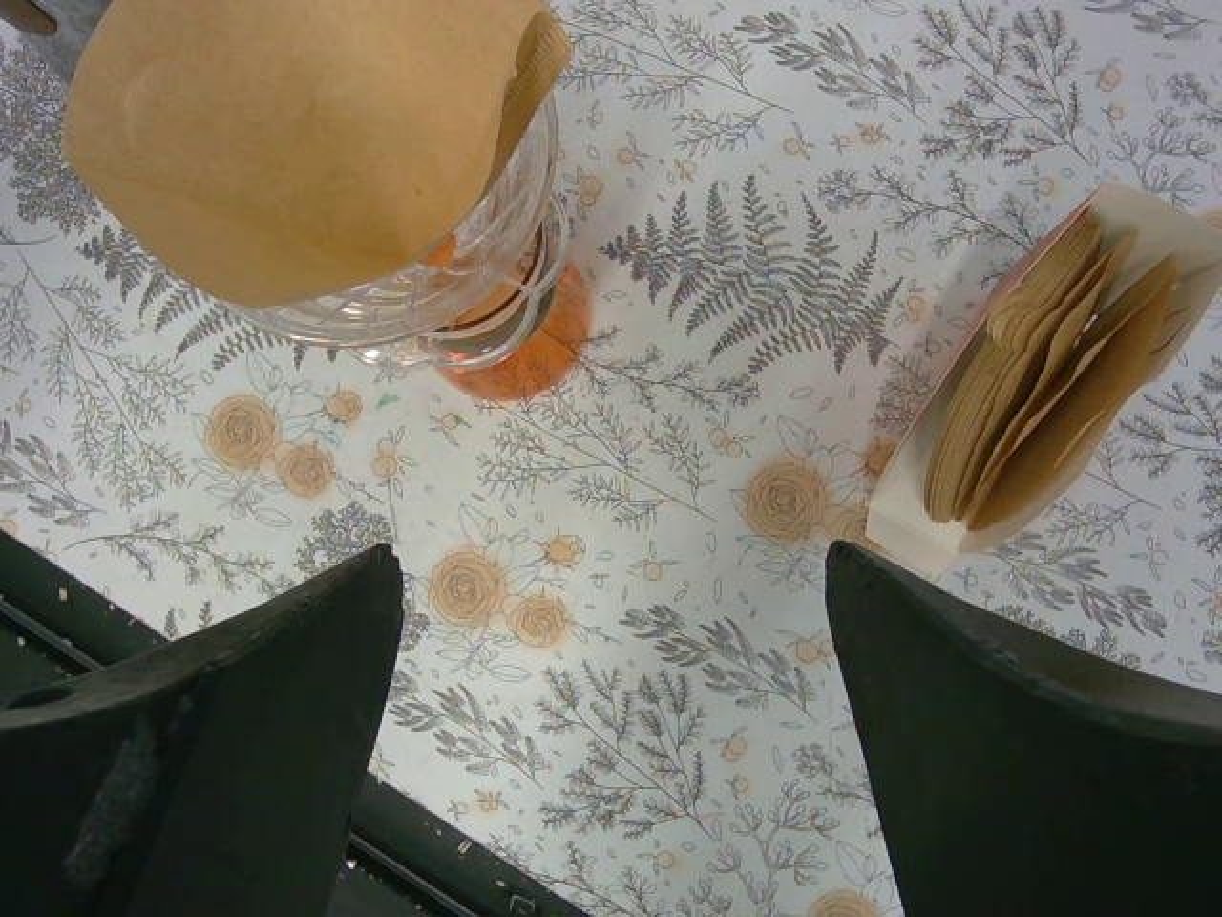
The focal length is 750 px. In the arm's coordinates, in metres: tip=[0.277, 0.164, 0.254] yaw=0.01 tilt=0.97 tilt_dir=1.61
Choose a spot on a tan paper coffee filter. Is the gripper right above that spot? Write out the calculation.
Tan paper coffee filter: pixel (287, 148)
Spot straight below the gripper: (633, 548)
Error right in the image: about -0.067 m
Error up in the image: about 0.087 m
Image right, in the arm's axes = (cos(yaw), sin(yaw)) = (cos(0.01), sin(0.01)) = (1.000, 0.010)
Image up, in the arm's axes = (-sin(yaw), cos(yaw)) = (-0.010, 1.000)
Move = error right * image right + error up * image up = -0.067 * (1.000, 0.010) + 0.087 * (-0.010, 1.000) = (-0.068, 0.086) m
Goal = tip + move = (0.277, 0.164) + (-0.068, 0.086) = (0.209, 0.250) m
Length of the move = sqrt((-0.068)^2 + 0.086^2) = 0.110 m
Lined up (within 0.02 m)? 0.110 >= 0.02, so no
